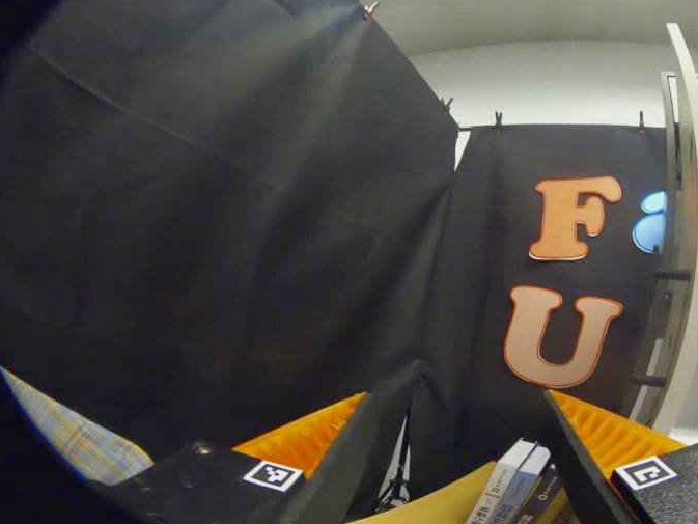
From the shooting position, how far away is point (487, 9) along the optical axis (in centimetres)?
155.2

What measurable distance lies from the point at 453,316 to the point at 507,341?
0.179m

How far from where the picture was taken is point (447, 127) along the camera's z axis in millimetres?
1039

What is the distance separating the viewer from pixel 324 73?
0.602 metres

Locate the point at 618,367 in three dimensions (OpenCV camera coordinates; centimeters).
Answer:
(63.9, 33.3, 59.0)

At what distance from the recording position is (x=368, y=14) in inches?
25.75

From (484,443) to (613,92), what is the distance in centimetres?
211.5

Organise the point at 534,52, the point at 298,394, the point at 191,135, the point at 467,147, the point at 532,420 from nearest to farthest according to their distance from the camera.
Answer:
the point at 191,135, the point at 298,394, the point at 532,420, the point at 467,147, the point at 534,52

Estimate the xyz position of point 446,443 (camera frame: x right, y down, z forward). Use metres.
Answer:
(0.248, 0.660, 0.877)

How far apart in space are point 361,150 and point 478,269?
532 millimetres

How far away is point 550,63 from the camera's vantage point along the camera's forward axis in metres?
1.515

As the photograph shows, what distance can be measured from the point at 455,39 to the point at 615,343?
2698 mm

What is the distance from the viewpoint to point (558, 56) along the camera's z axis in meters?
1.473

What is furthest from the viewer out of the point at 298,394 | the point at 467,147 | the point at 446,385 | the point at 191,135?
the point at 467,147

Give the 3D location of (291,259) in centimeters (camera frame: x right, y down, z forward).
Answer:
(-10.9, -0.3, 62.0)

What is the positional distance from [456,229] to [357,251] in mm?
411

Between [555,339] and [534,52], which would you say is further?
[534,52]

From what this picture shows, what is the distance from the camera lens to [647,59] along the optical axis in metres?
1.033

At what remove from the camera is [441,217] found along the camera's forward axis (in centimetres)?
100.8

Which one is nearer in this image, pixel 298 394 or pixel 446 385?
pixel 298 394

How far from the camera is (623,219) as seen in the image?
662 millimetres

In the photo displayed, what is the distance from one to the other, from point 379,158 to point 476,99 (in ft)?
5.411

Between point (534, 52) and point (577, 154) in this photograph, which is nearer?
point (577, 154)
